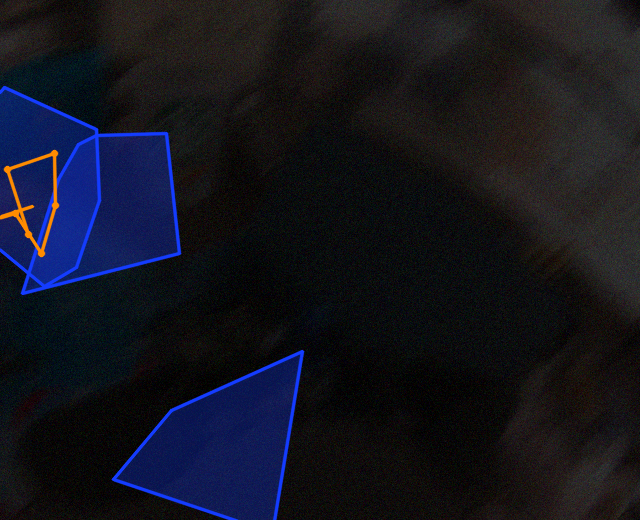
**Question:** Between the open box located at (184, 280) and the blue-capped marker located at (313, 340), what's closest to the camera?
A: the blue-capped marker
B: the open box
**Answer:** A

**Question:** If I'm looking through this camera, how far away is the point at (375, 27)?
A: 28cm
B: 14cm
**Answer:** A

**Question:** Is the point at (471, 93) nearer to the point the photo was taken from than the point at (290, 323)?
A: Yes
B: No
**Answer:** B

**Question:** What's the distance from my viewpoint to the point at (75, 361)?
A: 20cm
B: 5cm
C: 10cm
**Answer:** A

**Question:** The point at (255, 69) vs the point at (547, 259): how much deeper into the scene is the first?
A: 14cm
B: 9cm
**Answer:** B

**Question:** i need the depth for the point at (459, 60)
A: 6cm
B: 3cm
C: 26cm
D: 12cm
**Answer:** C

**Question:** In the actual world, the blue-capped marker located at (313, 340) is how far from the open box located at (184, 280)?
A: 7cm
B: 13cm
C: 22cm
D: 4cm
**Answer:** B

